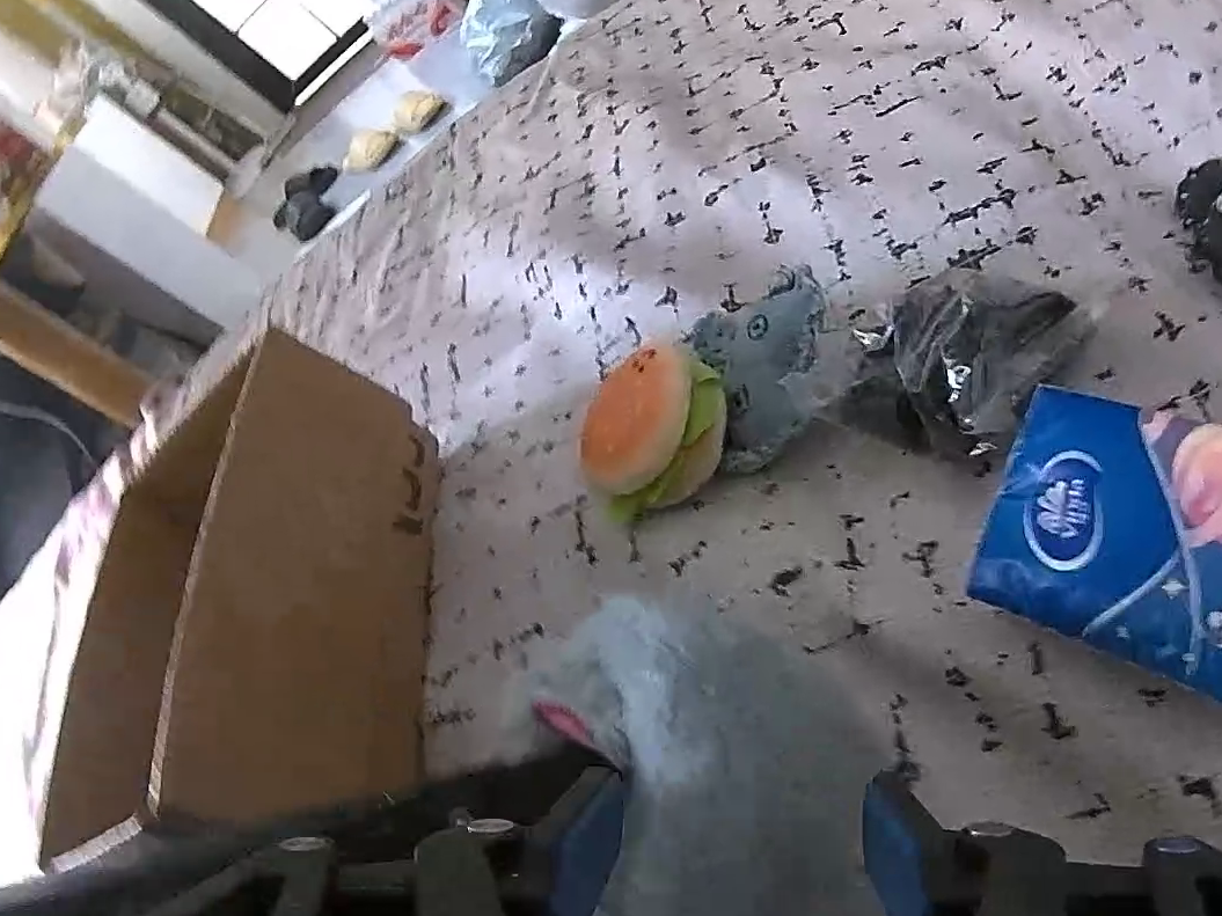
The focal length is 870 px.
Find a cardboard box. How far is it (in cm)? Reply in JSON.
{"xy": [250, 657], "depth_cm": 24.0}
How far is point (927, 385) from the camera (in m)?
0.20
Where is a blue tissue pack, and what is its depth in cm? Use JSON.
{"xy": [1157, 536], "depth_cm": 15.7}
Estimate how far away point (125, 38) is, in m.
2.10
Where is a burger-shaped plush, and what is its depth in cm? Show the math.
Pixel: (656, 416)
Edges: (590, 486), (719, 375)
Size in the image = √((719 − 590)² + (486 − 375)²) = 170 px
Real size ≈ 5.3 cm
Depth = focal length × real size ÷ size in the image = 870 × 5.3 ÷ 170 = 27.1 cm
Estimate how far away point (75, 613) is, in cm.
63.3
